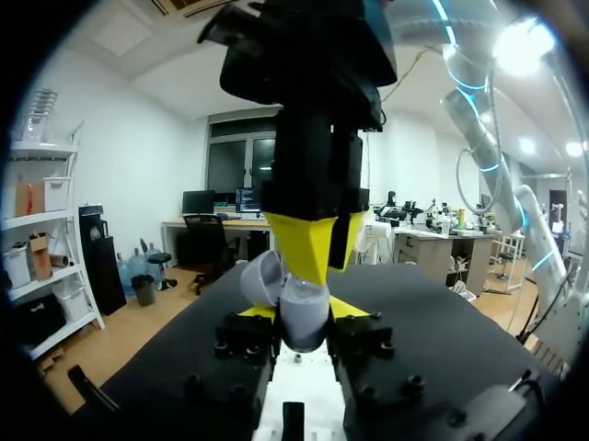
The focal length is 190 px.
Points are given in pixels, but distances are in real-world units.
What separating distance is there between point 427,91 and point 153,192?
12.613 feet

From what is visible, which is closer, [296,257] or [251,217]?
[296,257]

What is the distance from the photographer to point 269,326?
76 millimetres

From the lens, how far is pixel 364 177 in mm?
2688

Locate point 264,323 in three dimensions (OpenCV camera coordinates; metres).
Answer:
(-0.017, 0.045, 0.078)

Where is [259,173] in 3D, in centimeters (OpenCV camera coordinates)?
(-71.0, -83.1, 298.8)

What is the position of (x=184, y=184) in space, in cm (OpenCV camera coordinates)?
(-191.5, -65.6, 265.9)

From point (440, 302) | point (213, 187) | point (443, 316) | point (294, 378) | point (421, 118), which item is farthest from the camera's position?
point (213, 187)

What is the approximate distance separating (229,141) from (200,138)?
1.961 feet

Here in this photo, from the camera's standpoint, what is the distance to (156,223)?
2103 millimetres

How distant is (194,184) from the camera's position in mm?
2911

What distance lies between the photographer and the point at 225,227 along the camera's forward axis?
81.11 inches

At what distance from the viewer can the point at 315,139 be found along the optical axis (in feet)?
0.222

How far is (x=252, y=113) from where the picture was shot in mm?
2760

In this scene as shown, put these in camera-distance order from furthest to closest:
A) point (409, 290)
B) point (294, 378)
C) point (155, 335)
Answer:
point (409, 290)
point (155, 335)
point (294, 378)

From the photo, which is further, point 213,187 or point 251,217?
point 213,187

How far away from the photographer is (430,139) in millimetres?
2383

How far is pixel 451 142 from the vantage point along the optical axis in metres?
2.325

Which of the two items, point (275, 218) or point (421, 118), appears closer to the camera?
point (275, 218)

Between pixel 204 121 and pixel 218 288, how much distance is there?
3.528 meters

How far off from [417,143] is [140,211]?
3.994 meters

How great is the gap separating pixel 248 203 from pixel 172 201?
1.254 metres

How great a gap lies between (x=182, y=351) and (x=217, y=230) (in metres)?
1.630
